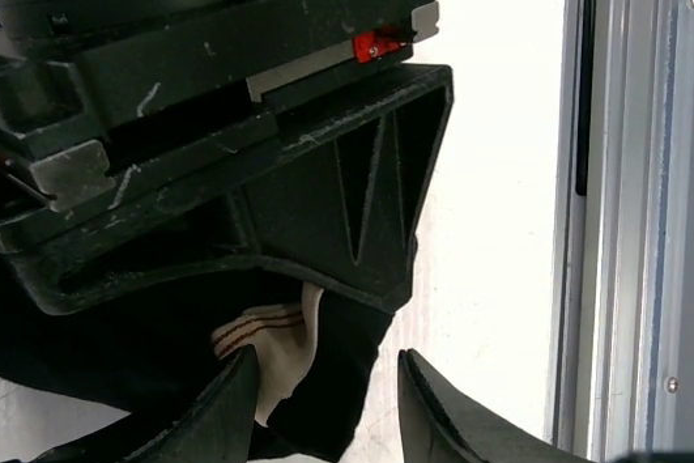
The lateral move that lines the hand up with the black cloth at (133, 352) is 5.5 centimetres left.
